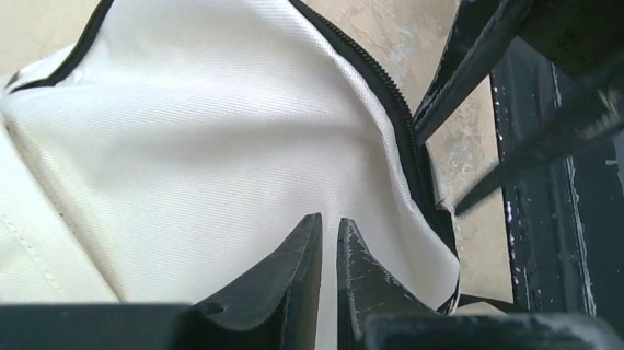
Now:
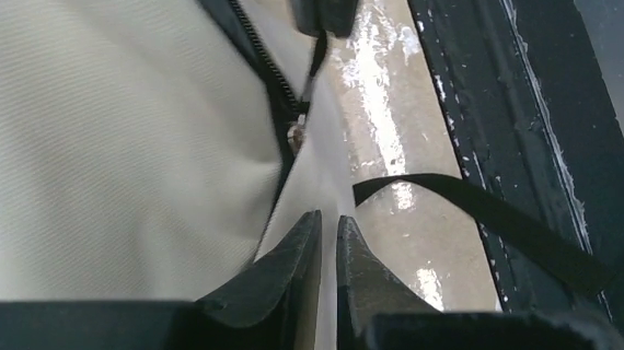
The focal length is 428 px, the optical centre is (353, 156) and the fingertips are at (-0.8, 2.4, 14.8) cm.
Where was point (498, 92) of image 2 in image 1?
[550, 226]
